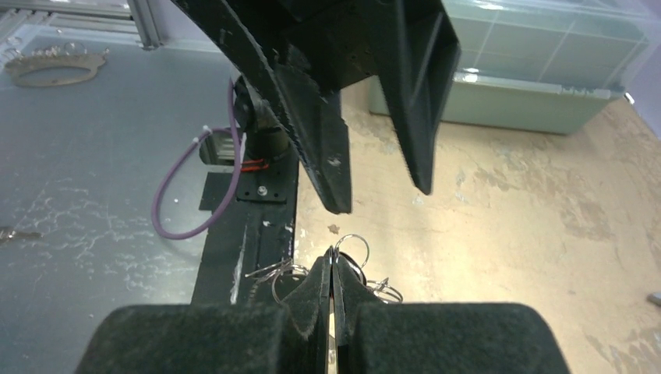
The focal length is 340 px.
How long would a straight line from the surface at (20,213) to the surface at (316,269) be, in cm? 49.6 cm
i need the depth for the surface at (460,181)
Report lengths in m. 0.540 m
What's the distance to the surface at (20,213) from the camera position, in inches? 16.6 in
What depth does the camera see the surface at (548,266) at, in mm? 465 mm
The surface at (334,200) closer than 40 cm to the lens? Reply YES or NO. YES
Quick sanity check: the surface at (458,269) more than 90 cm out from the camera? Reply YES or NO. NO
